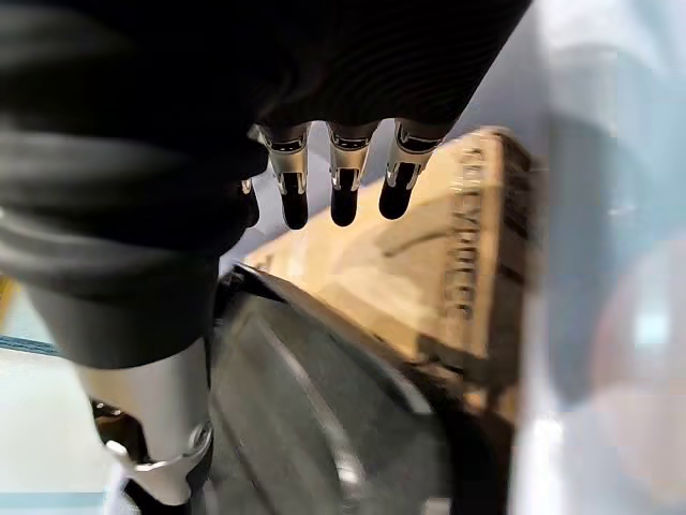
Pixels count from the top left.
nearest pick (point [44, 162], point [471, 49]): point [44, 162]
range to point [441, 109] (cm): 8.6
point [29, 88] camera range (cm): 3.8
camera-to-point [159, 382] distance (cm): 6.8
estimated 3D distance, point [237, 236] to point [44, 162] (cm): 3.0
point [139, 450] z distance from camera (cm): 7.7
